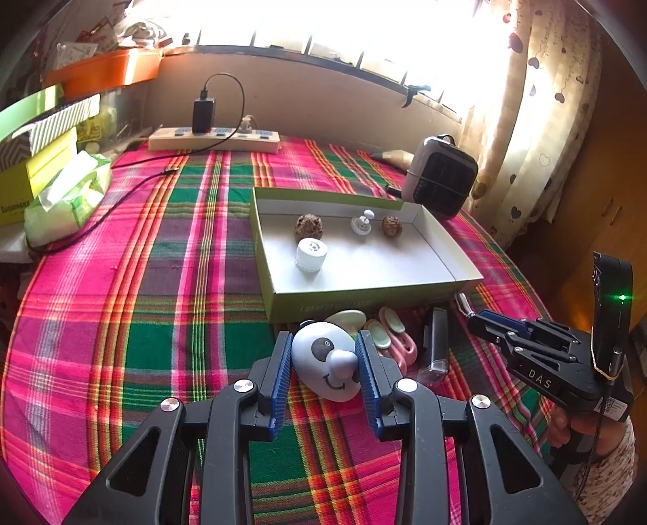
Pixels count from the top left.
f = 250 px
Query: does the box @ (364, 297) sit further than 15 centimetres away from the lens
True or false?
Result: true
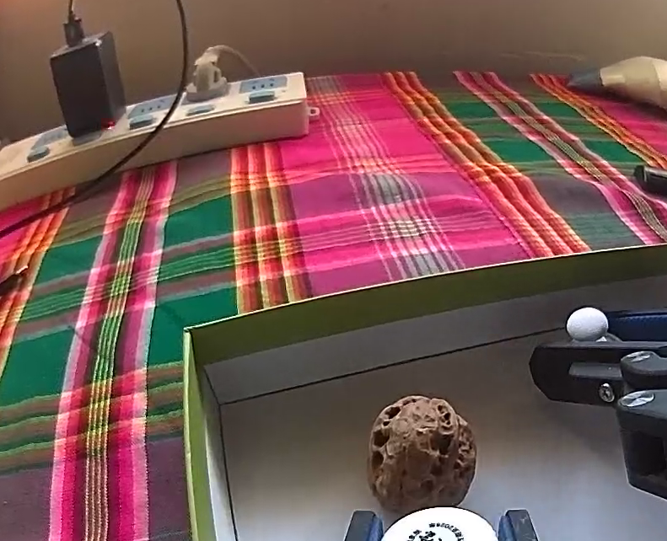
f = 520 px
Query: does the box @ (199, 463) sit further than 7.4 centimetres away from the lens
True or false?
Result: true
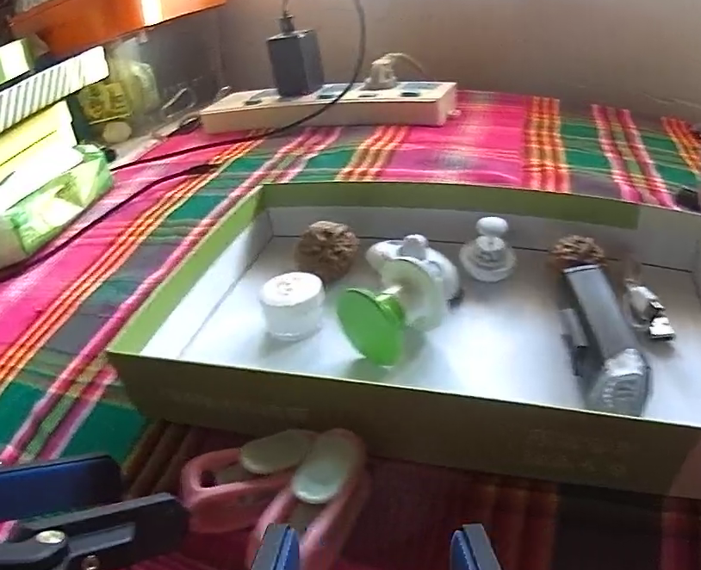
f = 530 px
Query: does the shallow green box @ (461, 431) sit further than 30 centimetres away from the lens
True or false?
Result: false
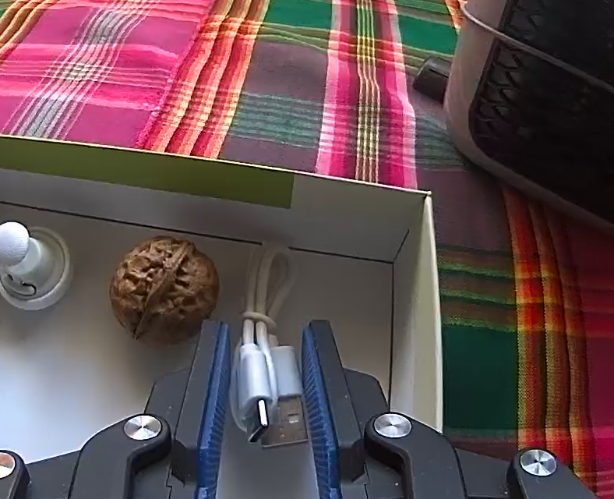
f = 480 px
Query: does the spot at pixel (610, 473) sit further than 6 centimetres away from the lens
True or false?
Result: true
